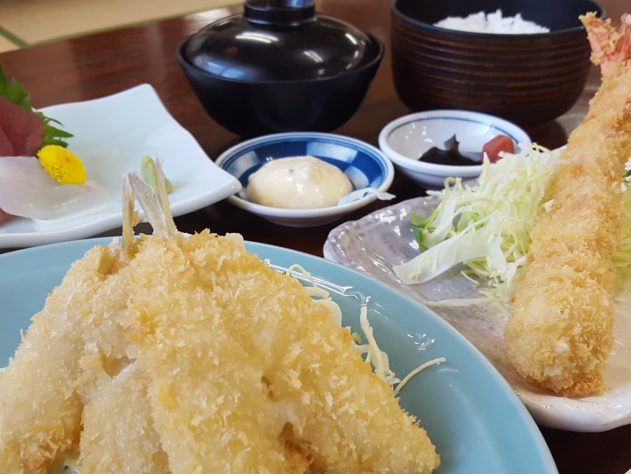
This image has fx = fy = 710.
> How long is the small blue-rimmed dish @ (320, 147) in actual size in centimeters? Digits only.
9.0
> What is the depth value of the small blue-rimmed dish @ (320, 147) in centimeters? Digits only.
37.4
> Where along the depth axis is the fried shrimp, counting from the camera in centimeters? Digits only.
28.1
